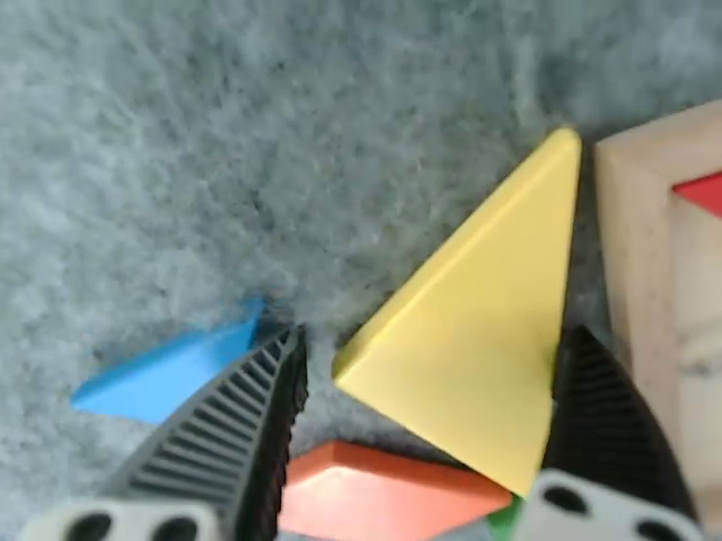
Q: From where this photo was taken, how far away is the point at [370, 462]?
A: 6.2 inches
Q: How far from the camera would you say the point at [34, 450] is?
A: 6.4 inches
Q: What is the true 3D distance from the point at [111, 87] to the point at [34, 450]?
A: 4.8 inches
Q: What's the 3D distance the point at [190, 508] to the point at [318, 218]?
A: 2.7 inches
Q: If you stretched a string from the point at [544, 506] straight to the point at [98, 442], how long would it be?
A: 5.5 inches
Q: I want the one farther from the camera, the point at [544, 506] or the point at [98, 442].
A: The point at [98, 442]
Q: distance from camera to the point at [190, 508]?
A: 2.9 inches
